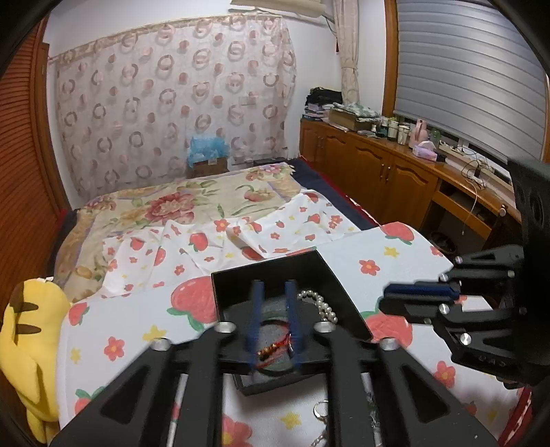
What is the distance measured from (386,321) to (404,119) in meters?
1.89

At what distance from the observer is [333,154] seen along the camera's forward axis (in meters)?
1.73

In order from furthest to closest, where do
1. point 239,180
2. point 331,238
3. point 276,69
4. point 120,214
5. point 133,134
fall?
point 276,69, point 133,134, point 239,180, point 120,214, point 331,238

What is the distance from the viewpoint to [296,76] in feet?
5.47

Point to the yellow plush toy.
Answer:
[24,340]

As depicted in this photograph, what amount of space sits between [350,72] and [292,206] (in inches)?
64.83

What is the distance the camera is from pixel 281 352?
186 mm

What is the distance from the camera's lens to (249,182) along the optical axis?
1.17 metres

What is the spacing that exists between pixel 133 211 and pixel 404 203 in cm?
162.8

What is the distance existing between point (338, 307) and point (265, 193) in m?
0.93

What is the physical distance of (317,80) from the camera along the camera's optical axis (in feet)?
5.75

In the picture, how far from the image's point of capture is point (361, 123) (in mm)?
1392

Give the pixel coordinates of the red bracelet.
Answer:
(275, 348)

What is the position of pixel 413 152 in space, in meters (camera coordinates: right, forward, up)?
(0.936, 1.133, 0.555)

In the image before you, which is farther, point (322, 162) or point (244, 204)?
point (322, 162)

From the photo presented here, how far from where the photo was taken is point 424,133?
109.1cm

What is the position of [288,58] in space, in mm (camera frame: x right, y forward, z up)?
(133, 1506, 1674)

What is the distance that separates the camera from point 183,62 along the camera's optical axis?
1.21m
